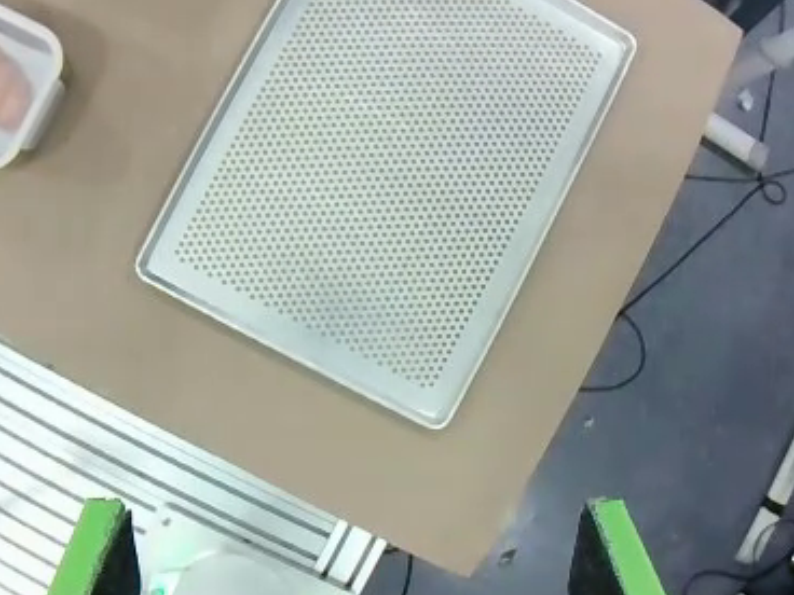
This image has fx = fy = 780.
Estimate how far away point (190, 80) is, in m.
0.67
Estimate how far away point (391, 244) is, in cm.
67.7
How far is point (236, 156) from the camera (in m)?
0.67
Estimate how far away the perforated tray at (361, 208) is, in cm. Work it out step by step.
True size ~ 30.8 cm
Edges: (236, 74), (543, 236)
Size in the image = sqrt((543 - 236)**2 + (236 - 74)**2) = 347 px
Distance from the camera = focal length * true size / size in the image = 780 * 30.8 / 347 = 69.2 cm
